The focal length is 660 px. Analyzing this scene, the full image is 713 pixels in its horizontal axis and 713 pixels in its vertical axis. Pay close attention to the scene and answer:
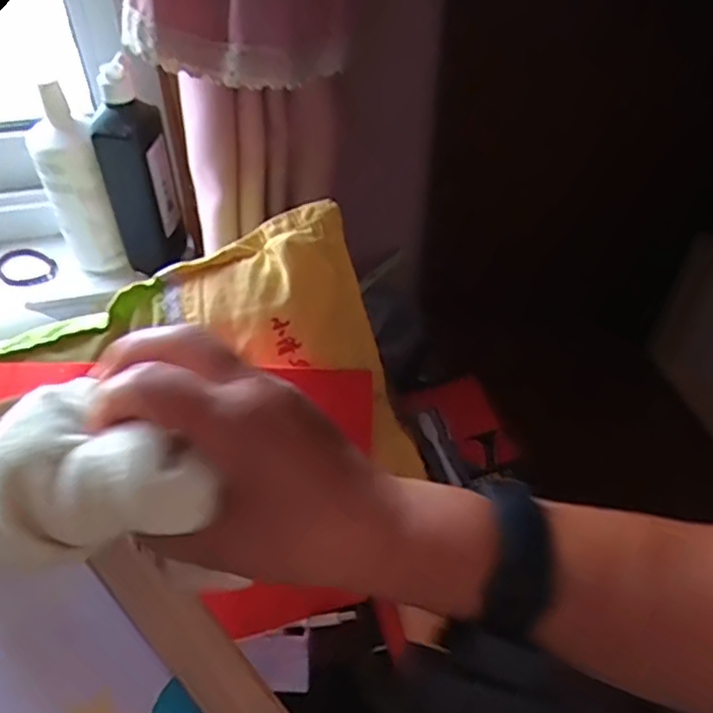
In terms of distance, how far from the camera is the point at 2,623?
0.29 meters

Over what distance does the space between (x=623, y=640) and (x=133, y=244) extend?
583 mm

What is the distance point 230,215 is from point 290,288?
103 mm

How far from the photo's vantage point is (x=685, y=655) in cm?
26.5

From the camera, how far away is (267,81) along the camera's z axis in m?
0.41

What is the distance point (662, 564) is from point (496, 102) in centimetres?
38.9

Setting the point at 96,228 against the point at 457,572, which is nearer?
the point at 457,572

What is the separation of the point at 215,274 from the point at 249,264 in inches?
1.03

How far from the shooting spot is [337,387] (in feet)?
1.56

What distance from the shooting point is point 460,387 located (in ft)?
2.19

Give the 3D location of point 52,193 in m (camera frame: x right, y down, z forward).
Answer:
(-0.297, -0.159, 0.646)

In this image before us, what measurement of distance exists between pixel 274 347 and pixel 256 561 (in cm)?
21.2

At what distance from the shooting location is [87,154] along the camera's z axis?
2.003 ft

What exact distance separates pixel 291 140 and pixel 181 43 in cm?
11.0

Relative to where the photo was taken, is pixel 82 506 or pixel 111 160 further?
pixel 111 160

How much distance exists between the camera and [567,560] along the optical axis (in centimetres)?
27.5

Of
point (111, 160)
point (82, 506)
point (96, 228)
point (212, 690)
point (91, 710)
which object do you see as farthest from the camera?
point (96, 228)

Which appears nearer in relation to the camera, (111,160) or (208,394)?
(208,394)

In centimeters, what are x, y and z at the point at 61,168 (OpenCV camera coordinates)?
(-27.7, -17.6, 62.2)

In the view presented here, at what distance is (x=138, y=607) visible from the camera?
12.66 inches

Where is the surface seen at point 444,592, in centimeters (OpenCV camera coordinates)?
(3.6, 9.5, 26.8)

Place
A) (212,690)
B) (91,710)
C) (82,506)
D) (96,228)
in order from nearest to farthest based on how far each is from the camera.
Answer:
(82,506) → (91,710) → (212,690) → (96,228)

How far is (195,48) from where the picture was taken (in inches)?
16.36
